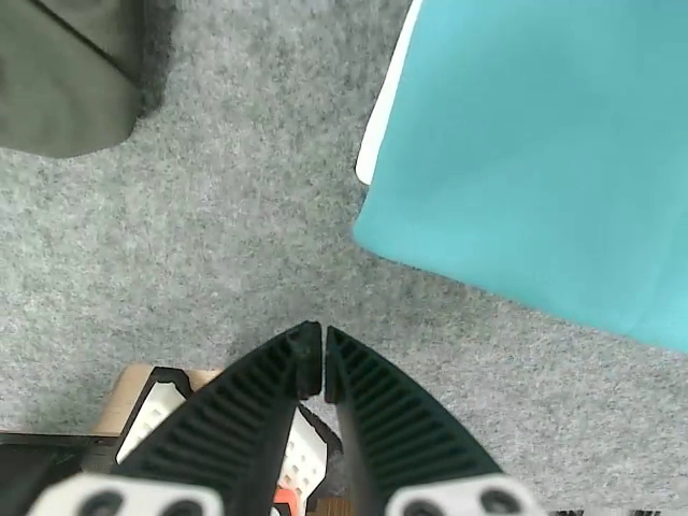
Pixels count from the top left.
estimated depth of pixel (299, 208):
204 mm
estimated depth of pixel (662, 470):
265 mm
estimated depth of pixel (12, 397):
259 mm
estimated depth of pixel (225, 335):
231 mm
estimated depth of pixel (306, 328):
128 mm
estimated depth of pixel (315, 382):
121 mm
